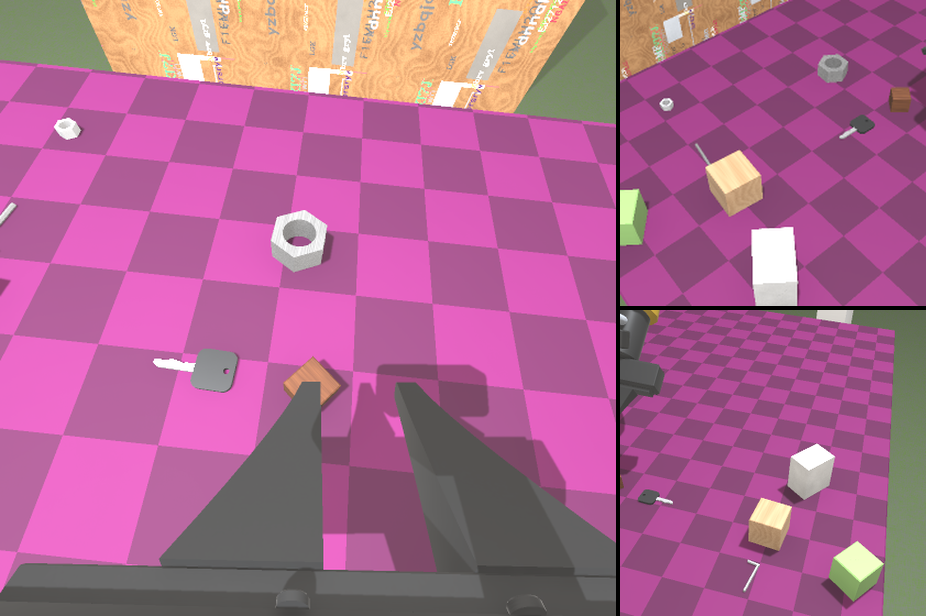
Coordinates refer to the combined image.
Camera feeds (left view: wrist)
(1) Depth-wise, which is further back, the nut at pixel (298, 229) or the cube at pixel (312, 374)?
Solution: the nut
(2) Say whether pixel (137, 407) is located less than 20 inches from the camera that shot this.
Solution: yes
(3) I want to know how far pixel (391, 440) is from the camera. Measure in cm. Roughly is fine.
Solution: approximately 20 centimeters
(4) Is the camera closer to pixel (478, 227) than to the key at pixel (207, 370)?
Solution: no
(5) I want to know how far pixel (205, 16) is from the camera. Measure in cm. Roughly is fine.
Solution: approximately 54 centimeters
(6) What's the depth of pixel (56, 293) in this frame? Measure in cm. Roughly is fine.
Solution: approximately 23 centimeters
